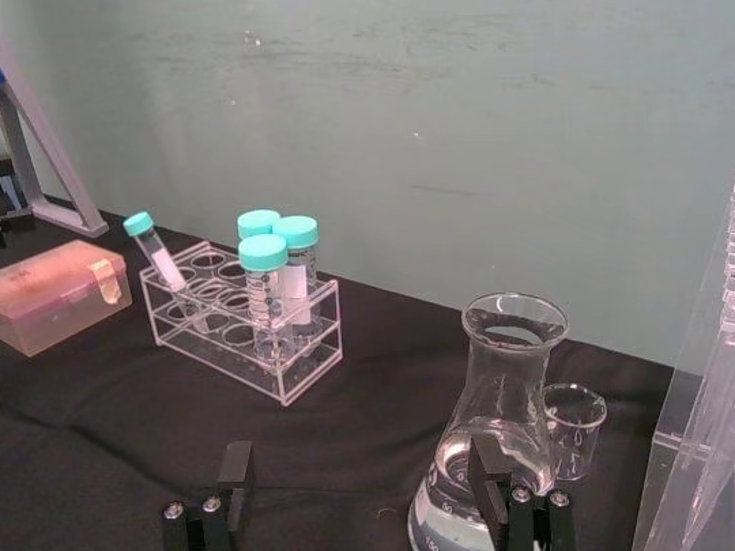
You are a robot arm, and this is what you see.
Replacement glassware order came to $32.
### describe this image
Labware sits on a black-covered surface against a grey-green wall, with two black gripper jaws at the bottom of the frame.

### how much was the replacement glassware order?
$32

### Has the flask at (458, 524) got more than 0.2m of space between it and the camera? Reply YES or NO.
YES

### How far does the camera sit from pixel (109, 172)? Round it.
Estimated at 1.35m.

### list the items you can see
A tube rack with teal-capped tubes, a conical flask, a small beaker, a pinkish lidded box, clear plastic on the right, a grey frame and black gripper jaws.

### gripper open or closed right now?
It's open, with a clear gap between the jaws.

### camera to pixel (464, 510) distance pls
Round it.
Looks like 0.24m.

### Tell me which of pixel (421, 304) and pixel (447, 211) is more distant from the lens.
My answer is pixel (447, 211).

